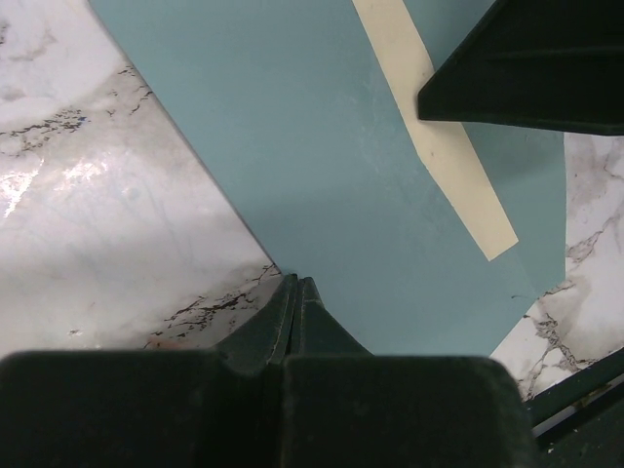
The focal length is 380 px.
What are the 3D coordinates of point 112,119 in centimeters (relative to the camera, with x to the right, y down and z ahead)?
(-6.7, -4.0, 12.6)

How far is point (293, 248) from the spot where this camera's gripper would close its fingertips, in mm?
15

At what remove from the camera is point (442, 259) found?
0.603 ft

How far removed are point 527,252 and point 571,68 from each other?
0.114 meters

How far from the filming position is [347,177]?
0.162m

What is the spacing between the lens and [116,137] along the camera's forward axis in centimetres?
12.6

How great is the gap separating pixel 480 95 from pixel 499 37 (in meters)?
0.020

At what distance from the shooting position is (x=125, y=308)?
129 millimetres

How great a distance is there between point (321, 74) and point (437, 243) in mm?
93

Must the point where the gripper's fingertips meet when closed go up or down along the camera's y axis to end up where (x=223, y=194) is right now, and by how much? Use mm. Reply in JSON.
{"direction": "up", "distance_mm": 35}

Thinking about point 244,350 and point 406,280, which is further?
point 406,280

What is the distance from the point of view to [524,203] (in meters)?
0.207

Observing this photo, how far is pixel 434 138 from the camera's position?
0.585 feet

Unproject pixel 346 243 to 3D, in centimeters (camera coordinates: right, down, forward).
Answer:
(1.4, 0.2, 16.3)

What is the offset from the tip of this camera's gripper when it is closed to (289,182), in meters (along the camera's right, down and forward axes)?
(-0.004, -0.041, 0.001)

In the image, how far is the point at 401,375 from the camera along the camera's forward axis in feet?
0.106

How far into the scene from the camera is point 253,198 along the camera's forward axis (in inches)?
5.69

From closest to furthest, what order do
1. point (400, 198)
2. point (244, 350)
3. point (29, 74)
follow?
point (244, 350) → point (29, 74) → point (400, 198)

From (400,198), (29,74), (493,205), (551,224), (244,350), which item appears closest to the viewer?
(244,350)

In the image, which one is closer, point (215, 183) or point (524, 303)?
point (215, 183)

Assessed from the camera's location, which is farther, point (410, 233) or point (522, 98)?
point (410, 233)

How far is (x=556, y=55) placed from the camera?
0.401ft

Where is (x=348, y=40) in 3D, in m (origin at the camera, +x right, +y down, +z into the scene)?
(0.014, -0.083, 0.159)

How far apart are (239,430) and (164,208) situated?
100 millimetres

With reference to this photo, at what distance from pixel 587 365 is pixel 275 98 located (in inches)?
9.75

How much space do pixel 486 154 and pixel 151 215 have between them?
15.9 cm

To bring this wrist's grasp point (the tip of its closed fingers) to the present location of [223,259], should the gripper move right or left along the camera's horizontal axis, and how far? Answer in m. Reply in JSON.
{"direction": "left", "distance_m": 0.028}
